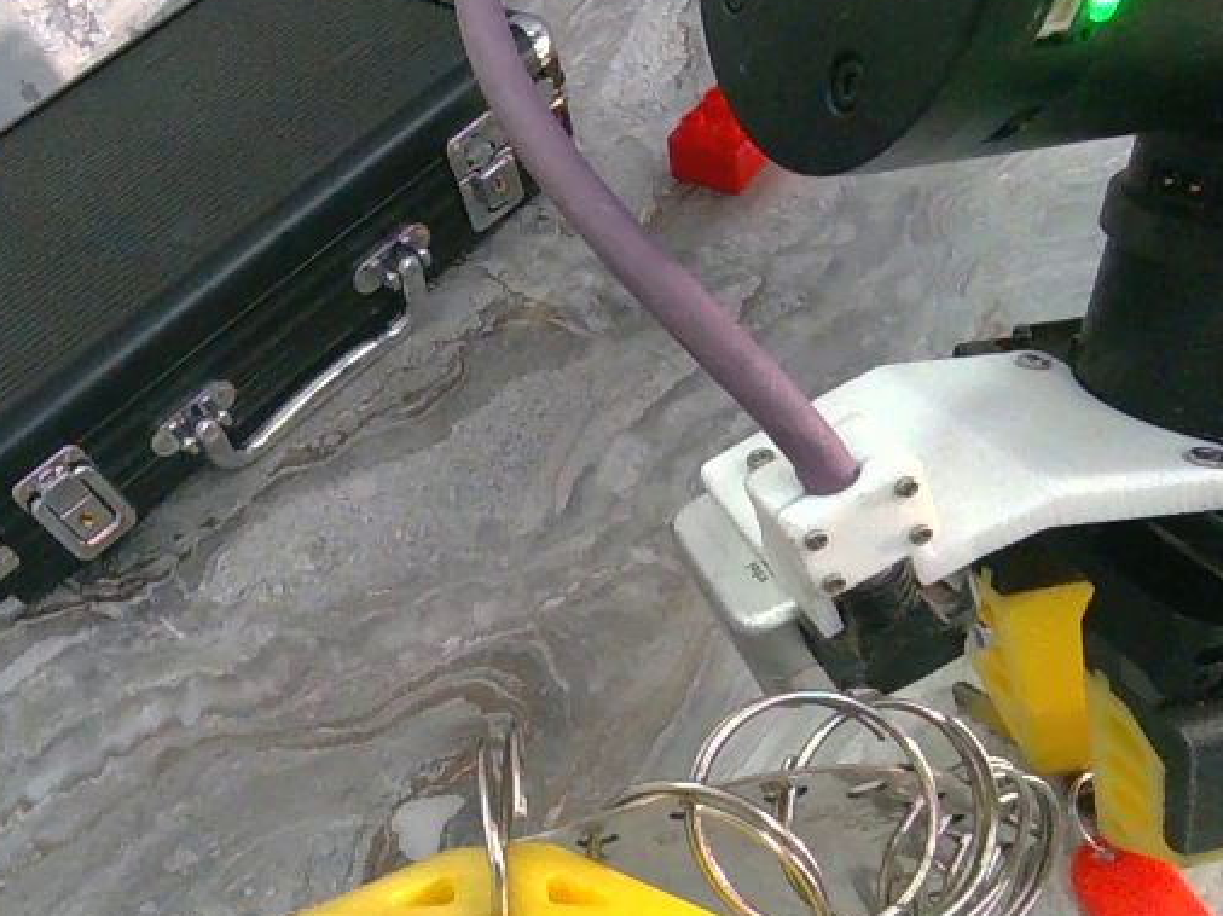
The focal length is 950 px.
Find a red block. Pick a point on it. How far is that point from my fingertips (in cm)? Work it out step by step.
Where the fingertips would meet: at (493, 902), depth ≈ 9.3 cm
Red block: at (714, 155), depth ≈ 36.5 cm
Forward = object depth − fingertip depth = 36.5 − 9.3 = 27.2 cm
Right of the fingertips ≈ 8.9 cm
Down from the fingertips ≈ -18.6 cm
Straight-line distance = √(forward² + right² + down²) = √(27.2² + 8.9² + (-18.6)²) = 34.1 cm
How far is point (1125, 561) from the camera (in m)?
0.159
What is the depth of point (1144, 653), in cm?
15.6
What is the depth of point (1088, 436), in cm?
14.9
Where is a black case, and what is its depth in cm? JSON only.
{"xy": [100, 312], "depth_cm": 32.3}
